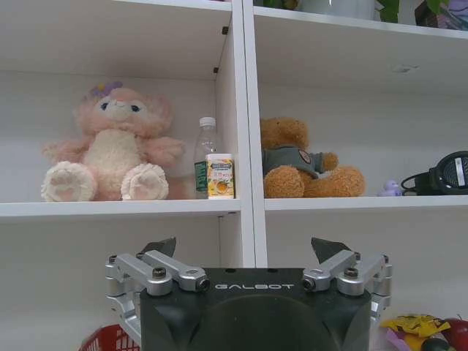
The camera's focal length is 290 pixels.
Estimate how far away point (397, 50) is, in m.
0.62
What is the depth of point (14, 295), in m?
0.56
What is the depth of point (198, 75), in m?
0.70
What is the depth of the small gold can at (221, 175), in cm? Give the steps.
Actual size ~ 4.2 cm
Edge pixels: (207, 176), (232, 175)
Size in pixels = sqrt((232 - 207)**2 + (176 - 175)**2) = 25 px
Depth = focal length * actual size / size in pixels = 290 * 4.2 / 25 = 48.7 cm
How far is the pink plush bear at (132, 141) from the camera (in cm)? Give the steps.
Actual size ~ 20.9 cm
Edge pixels: (64, 141), (180, 141)
Size in pixels = 180 - 64 = 116 px
Depth = focal length * actual size / size in pixels = 290 * 20.9 / 116 = 52.2 cm
